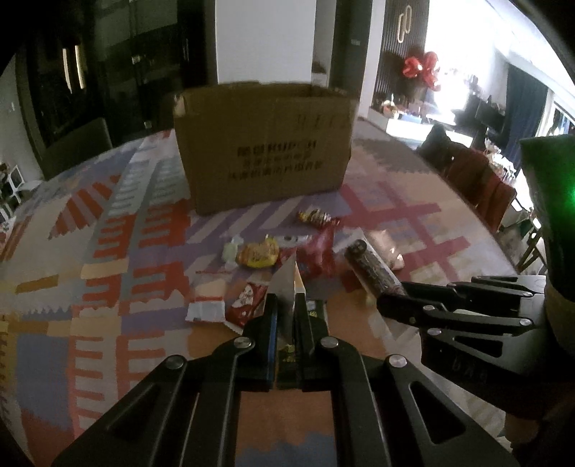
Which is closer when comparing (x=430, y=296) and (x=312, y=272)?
(x=430, y=296)

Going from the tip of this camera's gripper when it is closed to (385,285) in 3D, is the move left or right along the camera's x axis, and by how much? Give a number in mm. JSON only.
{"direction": "right", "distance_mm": 79}

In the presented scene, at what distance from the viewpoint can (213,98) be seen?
288 millimetres

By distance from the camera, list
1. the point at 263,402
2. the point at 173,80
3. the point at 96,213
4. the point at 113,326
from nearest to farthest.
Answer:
the point at 263,402 < the point at 113,326 < the point at 96,213 < the point at 173,80

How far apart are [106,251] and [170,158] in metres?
0.267

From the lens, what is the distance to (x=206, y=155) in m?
0.230

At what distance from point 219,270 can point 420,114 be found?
9.349 ft

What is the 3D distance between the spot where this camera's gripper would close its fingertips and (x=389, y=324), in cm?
8.7

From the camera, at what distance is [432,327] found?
3.75 inches

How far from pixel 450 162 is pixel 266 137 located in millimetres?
630

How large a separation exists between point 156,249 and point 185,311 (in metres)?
0.106

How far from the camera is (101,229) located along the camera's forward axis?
0.919 ft

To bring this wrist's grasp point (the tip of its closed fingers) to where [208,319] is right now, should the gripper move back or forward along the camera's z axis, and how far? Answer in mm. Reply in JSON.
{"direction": "forward", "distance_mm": 66}

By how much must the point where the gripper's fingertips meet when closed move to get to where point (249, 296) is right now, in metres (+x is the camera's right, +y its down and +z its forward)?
(-0.033, 0.015, 0.074)

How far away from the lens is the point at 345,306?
8.71 inches

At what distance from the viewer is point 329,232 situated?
27.4 centimetres

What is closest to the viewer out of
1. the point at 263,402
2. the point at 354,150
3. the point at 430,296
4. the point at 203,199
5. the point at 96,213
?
the point at 430,296

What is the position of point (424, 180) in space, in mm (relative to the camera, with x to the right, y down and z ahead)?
(306, -141, 402)

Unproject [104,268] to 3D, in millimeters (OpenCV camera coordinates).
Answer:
(-254, 35, 233)

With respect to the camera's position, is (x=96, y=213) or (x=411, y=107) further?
(x=411, y=107)

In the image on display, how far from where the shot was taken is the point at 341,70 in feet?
8.217

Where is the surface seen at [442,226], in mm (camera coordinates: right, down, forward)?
(270, -30, 308)

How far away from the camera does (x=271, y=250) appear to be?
24.4 cm

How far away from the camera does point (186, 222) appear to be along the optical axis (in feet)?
0.957

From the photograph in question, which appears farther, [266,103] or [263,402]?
[266,103]

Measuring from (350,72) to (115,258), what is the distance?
3365 mm

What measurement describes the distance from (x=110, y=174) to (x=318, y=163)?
0.487 meters
